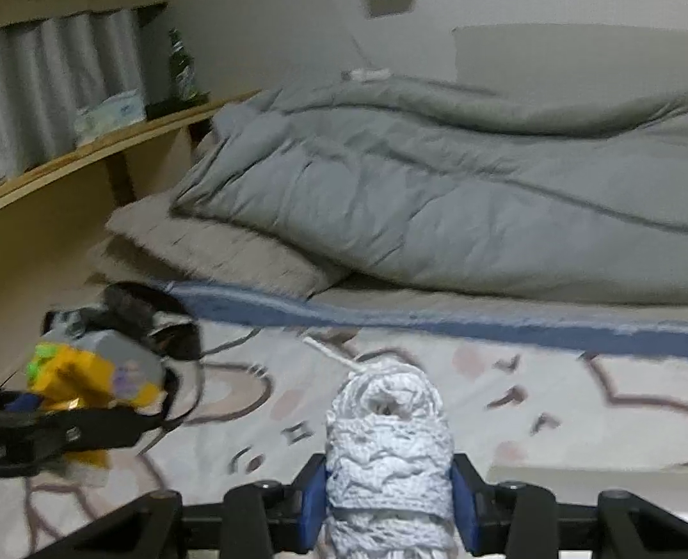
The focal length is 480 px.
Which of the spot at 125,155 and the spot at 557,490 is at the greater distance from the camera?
The spot at 125,155

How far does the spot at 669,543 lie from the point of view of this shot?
0.059 m

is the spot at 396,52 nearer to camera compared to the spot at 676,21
No

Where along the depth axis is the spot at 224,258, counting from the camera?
0.747 m

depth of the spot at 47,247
0.994 m

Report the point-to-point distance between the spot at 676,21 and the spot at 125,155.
1.424 m

